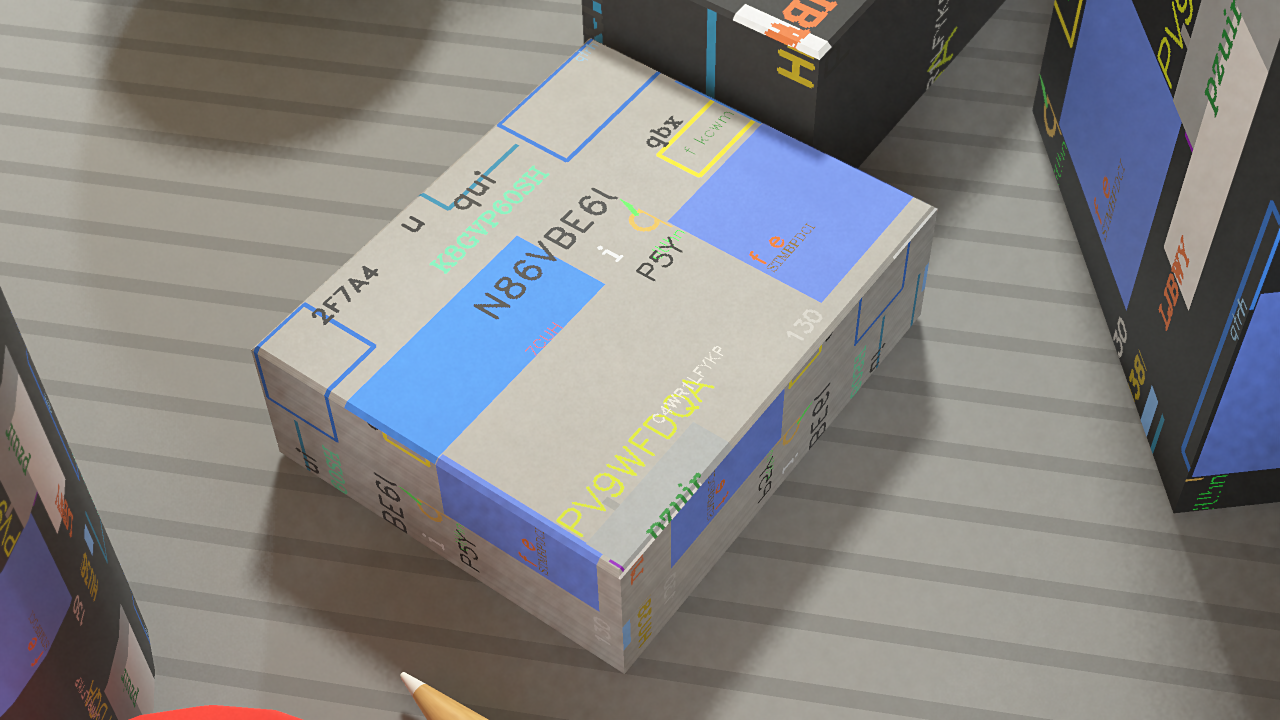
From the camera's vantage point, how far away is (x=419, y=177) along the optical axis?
342mm

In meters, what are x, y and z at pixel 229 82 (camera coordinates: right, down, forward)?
(-0.078, -0.053, 0.358)

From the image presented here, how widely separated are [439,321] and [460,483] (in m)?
0.029

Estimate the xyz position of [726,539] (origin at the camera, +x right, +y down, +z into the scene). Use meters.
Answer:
(0.013, 0.027, 0.288)

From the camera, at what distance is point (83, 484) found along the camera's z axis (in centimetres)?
24.6

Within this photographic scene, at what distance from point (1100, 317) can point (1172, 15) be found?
6.3 centimetres

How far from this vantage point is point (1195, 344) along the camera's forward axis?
0.276 metres

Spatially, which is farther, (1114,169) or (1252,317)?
(1114,169)

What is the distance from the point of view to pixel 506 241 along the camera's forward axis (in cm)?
29.4

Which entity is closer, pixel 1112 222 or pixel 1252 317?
pixel 1252 317

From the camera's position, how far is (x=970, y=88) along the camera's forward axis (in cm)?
35.4

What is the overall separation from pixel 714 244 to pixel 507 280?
33mm

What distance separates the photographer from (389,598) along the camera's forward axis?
287 millimetres

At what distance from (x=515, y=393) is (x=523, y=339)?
0.010m

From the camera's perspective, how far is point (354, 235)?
13.12 inches

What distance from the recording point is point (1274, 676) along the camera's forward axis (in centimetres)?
27.7

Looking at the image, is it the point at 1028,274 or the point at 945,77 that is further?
the point at 945,77
